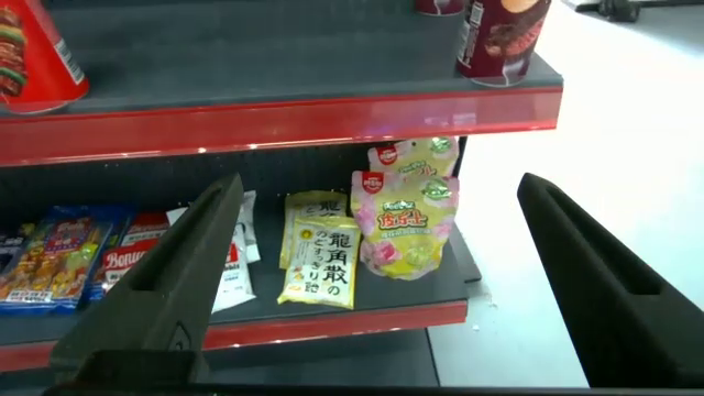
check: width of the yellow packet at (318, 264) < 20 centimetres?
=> yes
